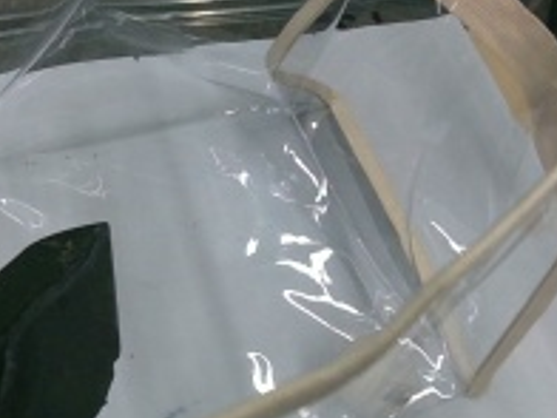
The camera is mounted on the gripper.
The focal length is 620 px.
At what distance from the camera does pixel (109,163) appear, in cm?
The depth is 36.7 centimetres.

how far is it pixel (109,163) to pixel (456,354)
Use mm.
Somewhere around 226 millimetres.

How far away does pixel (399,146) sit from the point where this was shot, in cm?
About 40.1 centimetres from the camera.

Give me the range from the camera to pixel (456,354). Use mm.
334 millimetres or so.

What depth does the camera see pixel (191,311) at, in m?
It's roughly 0.330 metres from the lens.

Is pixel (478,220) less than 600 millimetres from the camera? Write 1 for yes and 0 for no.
1

